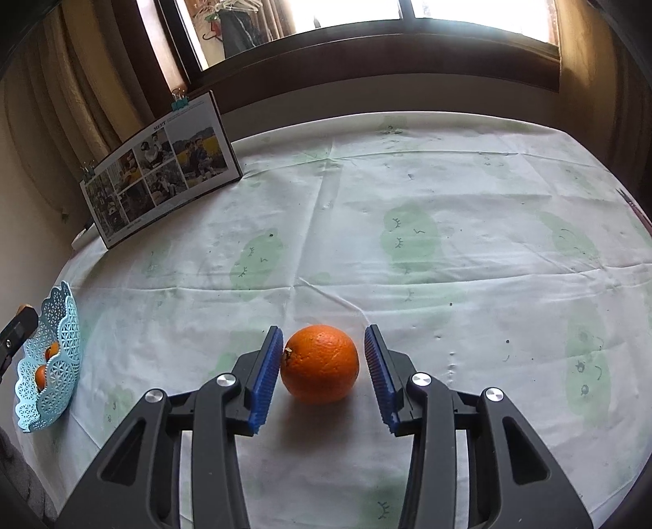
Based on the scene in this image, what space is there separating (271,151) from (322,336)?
0.334 m

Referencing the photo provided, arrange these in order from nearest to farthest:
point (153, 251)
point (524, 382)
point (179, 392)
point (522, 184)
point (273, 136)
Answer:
point (524, 382) < point (179, 392) < point (522, 184) < point (153, 251) < point (273, 136)

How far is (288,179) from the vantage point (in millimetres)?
278

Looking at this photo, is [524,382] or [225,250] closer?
[524,382]

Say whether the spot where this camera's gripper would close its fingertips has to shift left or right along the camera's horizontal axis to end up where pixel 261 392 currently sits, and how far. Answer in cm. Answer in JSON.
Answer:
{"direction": "left", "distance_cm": 2.3}

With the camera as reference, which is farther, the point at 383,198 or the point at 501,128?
the point at 501,128

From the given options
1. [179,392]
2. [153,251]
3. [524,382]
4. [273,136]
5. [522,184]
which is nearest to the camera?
[524,382]

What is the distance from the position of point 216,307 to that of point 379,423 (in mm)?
140

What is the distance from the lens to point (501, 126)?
0.271 metres

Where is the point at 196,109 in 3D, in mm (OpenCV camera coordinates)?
(-177, -221, 263)

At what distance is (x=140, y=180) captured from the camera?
291mm

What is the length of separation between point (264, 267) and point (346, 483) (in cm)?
15.8

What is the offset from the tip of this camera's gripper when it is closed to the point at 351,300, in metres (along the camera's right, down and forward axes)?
(0.015, -0.017, 0.025)

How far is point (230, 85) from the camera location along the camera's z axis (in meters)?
0.529

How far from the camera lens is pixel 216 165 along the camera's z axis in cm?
30.8

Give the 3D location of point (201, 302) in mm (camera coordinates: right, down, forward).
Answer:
(-100, 27, 185)

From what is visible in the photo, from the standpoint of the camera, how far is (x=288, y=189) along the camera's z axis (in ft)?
0.865

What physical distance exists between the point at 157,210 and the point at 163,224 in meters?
0.039

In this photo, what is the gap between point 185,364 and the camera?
0.491 ft

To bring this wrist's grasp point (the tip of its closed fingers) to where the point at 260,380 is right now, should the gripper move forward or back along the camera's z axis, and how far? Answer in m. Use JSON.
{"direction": "back", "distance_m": 0.050}

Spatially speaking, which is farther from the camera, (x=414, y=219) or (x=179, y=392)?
(x=414, y=219)

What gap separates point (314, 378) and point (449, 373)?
69 mm

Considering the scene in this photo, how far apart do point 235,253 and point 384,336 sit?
14.8 centimetres

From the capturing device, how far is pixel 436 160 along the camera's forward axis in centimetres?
23.9

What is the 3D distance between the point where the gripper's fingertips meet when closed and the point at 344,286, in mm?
43

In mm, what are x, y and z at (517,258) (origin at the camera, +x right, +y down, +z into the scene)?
(137, -7, 139)

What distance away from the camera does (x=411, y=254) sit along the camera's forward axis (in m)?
0.166
